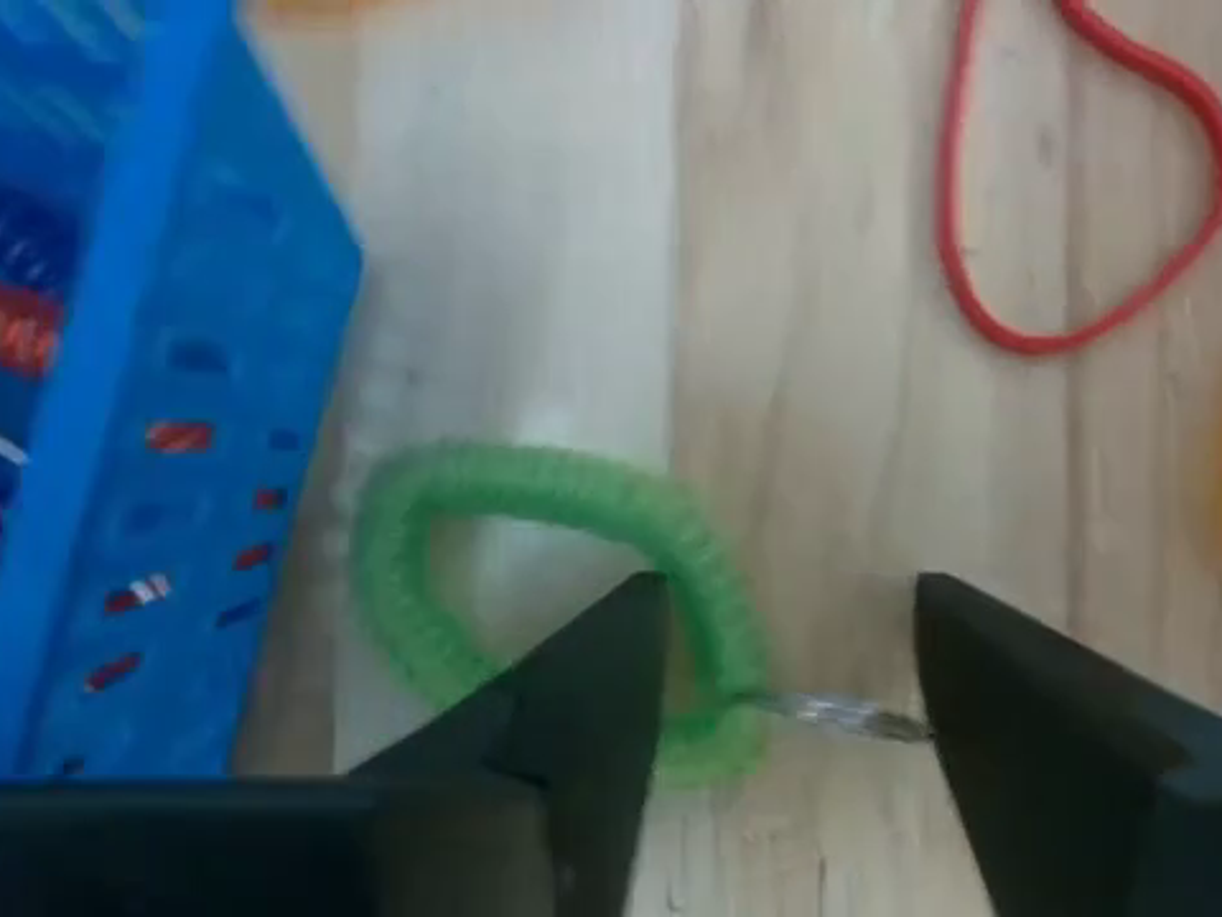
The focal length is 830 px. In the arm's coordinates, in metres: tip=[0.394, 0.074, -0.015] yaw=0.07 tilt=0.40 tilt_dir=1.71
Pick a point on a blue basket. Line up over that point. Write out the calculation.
Blue basket: at (77, 383)
Going straight down, the gripper lands at: (796, 609)
Offset right in the picture: about -0.054 m
Offset up in the picture: about 0.023 m
Picture right, in the arm's axes = (cos(yaw), sin(yaw)) = (cos(0.07), sin(0.07)) = (0.998, 0.070)
Picture up, in the arm's axes = (-sin(yaw), cos(yaw)) = (-0.070, 0.998)
Move = offset right * picture right + offset up * picture up = -0.054 * (0.998, 0.070) + 0.023 * (-0.070, 0.998) = (-0.056, 0.019) m
New position = tip + move = (0.394, 0.074) + (-0.056, 0.019) = (0.338, 0.093) m
Distance to move = sqrt((-0.056)^2 + 0.019^2) = 0.059 m
Lined up already (within 0.02 m)? 0.059 >= 0.02, so no
